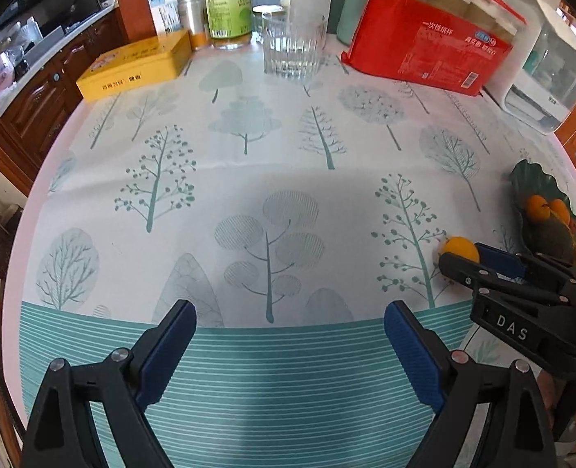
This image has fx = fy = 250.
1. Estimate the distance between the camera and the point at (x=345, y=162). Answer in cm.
22.4cm
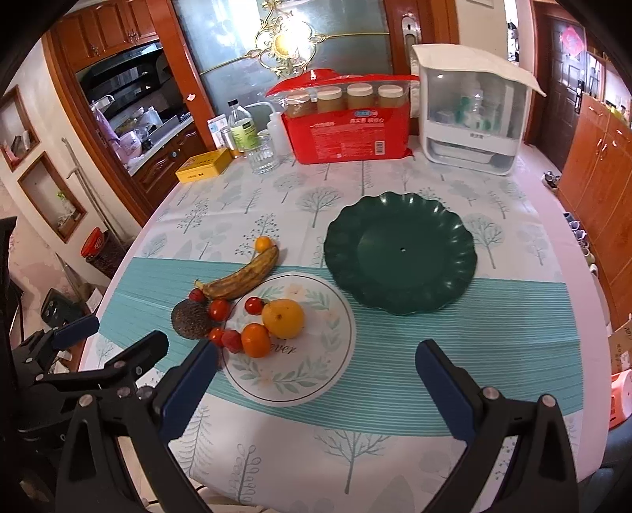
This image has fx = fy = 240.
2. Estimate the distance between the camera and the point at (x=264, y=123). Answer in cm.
64.8cm
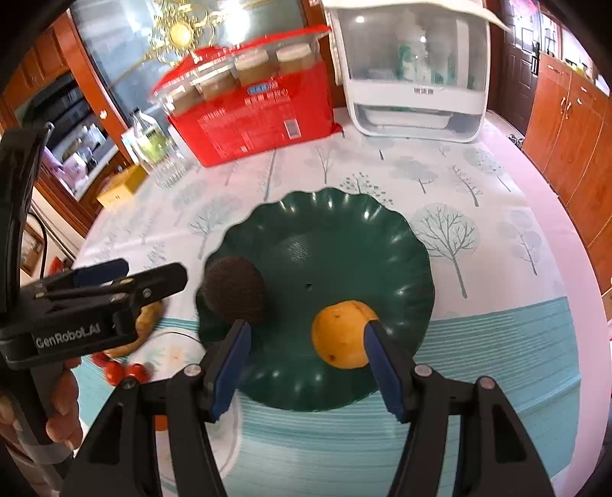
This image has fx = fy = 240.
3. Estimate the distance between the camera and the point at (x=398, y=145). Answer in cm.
34.1cm
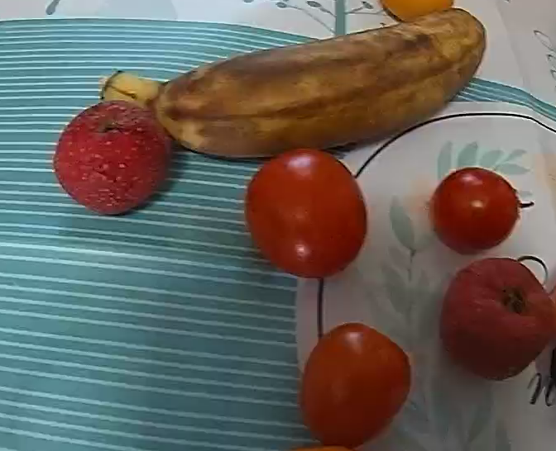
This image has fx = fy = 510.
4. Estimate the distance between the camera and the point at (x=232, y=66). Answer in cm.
15.0cm
